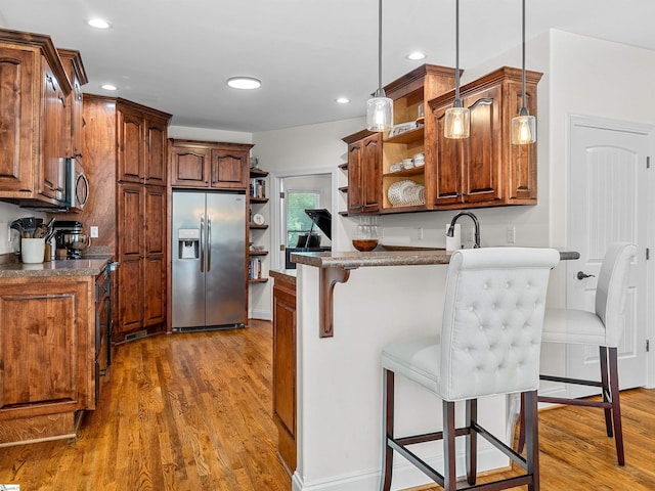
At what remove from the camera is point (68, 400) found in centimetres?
264

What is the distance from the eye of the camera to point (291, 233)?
788 cm

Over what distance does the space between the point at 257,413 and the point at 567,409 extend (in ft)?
6.84

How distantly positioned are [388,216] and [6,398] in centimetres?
374

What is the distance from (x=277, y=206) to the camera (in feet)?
20.5

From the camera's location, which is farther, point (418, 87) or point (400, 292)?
point (418, 87)

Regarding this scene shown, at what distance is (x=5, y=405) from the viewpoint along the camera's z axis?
254 centimetres

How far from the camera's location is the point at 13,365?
2.54m

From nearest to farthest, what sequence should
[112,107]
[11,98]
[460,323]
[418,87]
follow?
[460,323]
[11,98]
[418,87]
[112,107]

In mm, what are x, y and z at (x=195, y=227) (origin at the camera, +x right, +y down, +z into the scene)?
(-1581, -215, 5645)

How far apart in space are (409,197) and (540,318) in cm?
270

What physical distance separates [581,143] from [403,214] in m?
1.90

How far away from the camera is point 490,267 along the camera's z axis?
158 centimetres

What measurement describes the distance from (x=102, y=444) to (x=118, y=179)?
3.02m

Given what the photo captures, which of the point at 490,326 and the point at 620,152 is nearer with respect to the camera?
the point at 490,326

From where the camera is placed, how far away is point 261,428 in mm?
2822

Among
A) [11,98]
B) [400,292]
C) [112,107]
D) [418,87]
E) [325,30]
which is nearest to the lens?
[400,292]

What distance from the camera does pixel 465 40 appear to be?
11.0 ft

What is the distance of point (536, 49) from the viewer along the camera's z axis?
3273 millimetres

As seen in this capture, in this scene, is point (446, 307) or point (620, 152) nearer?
point (446, 307)

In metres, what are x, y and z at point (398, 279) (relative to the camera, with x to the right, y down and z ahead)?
(0.33, 0.16, 2.16)

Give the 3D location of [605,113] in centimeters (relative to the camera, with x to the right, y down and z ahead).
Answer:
(198, -94, 335)

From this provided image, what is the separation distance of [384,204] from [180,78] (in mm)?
2209
